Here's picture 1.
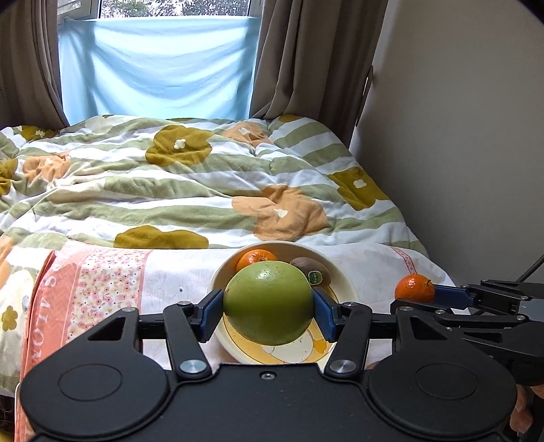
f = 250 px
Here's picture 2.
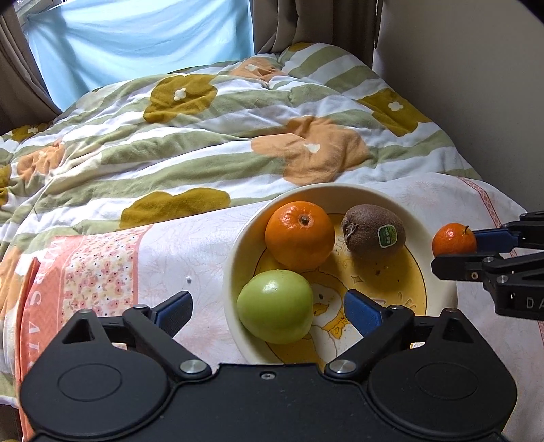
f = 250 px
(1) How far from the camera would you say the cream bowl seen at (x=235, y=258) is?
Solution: ~0.198m
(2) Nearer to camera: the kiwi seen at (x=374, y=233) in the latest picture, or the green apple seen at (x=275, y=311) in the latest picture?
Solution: The green apple
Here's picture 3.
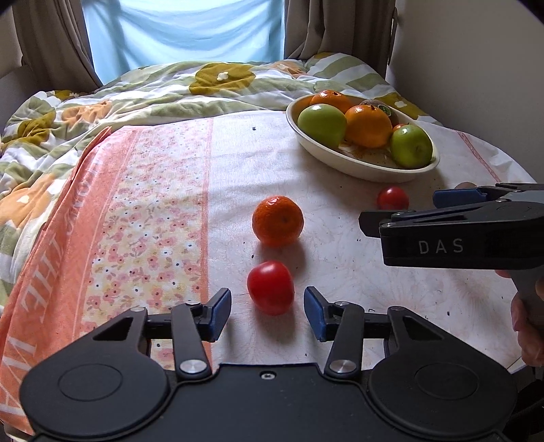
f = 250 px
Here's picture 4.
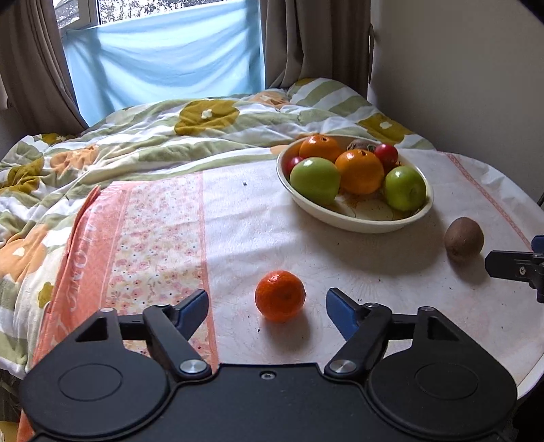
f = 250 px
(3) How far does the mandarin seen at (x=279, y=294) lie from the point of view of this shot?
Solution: ~0.181m
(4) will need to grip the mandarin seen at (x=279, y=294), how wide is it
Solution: ~0.039m
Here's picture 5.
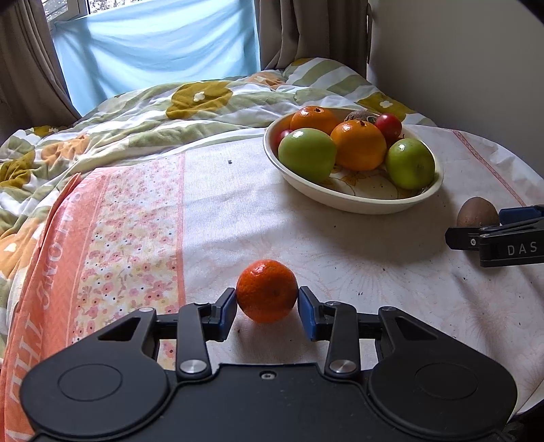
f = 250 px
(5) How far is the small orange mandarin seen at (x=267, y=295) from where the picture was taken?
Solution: ~0.135m
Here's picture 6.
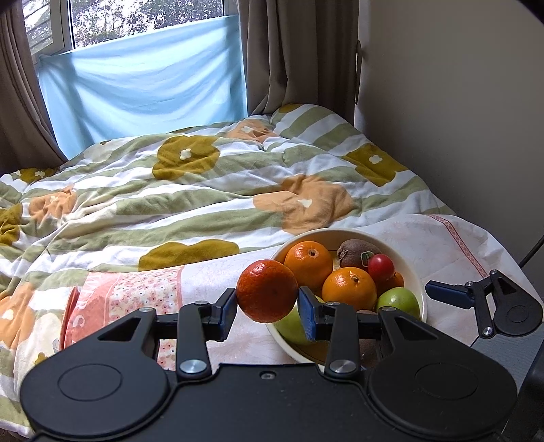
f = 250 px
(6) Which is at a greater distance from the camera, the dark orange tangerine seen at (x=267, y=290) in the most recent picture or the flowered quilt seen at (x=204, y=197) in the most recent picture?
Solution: The flowered quilt
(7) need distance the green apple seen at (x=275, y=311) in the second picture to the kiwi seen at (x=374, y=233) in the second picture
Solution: ~0.102m
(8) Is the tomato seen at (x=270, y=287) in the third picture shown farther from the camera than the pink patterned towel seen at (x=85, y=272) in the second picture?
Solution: No
